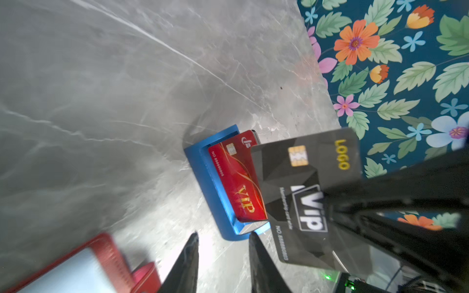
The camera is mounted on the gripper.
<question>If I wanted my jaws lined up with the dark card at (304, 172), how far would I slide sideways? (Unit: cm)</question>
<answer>Right: 4.3 centimeters.</answer>
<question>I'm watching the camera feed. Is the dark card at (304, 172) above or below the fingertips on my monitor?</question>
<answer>Above.</answer>
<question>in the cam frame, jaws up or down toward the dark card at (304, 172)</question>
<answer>Up.</answer>
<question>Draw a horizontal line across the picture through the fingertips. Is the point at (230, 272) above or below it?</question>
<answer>Below.</answer>
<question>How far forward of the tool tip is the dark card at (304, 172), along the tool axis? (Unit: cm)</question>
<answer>Approximately 1.5 centimeters.</answer>
